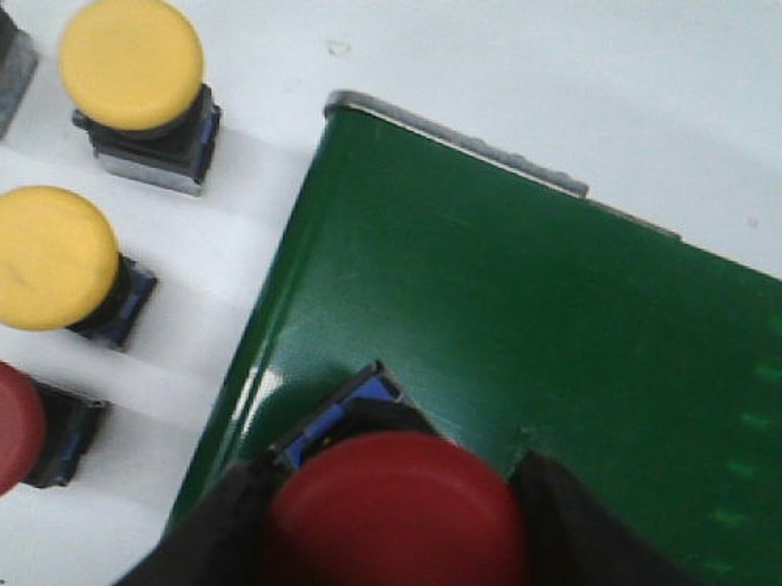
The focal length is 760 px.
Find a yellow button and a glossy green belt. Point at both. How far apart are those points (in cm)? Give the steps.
Yellow button: pixel (131, 53), depth ≈ 20.6 cm
Glossy green belt: pixel (711, 395), depth ≈ 22.6 cm
Offset across the image ≈ 18.9 cm
Depth offset = 22.6 − 20.6 = 2.0 cm
Distance = √(offset across the image² + depth offset²) = √(18.9² + 2.0²) = 19.0 cm
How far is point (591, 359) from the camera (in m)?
0.22
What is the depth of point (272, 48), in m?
0.29
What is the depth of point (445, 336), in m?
0.22
